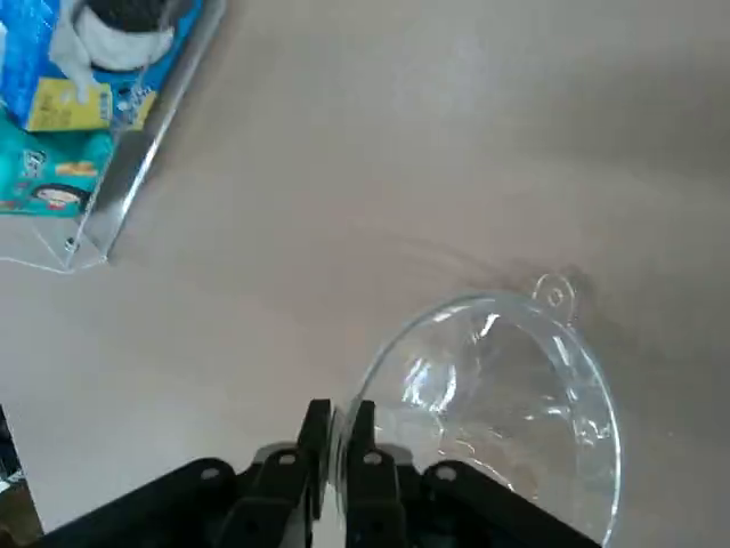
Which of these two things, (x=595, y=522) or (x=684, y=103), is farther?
(x=595, y=522)

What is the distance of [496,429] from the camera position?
21.6 cm

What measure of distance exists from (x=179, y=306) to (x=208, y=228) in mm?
75

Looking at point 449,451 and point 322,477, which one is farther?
point 449,451

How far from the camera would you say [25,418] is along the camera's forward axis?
1.755ft

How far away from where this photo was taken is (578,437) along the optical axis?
0.21 m

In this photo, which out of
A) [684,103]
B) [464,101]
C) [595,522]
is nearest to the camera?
[684,103]

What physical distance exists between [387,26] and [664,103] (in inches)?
4.42

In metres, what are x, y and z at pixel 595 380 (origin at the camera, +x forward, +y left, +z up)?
(0.197, -0.103, -0.045)

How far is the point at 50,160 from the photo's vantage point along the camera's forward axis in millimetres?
240

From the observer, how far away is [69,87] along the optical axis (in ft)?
0.70

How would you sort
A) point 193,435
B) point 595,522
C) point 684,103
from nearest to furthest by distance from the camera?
point 684,103 → point 595,522 → point 193,435

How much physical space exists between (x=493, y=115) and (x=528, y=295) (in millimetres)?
80

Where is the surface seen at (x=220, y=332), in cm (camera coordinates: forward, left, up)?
(30.9, 10.2, -3.7)

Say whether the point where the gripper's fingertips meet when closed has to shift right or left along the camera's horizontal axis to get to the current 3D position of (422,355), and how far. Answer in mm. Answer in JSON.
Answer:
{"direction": "right", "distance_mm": 36}

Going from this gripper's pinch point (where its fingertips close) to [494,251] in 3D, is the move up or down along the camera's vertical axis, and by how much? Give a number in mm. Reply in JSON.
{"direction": "up", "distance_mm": 64}

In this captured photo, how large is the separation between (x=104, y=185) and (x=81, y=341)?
0.654ft

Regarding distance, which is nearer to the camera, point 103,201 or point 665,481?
point 665,481

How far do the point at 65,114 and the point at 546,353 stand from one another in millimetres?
263

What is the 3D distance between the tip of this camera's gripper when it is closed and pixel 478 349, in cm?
8.3

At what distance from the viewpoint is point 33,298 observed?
0.42 m

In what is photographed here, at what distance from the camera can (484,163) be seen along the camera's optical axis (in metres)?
0.19

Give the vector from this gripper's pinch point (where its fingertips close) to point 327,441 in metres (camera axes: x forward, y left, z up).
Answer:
(-0.018, 0.004, 0.001)

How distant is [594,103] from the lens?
0.16 meters

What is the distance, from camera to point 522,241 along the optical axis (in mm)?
193

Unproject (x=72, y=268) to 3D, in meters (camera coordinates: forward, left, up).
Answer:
(0.368, 0.247, 0.010)

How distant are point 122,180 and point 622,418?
0.32 meters
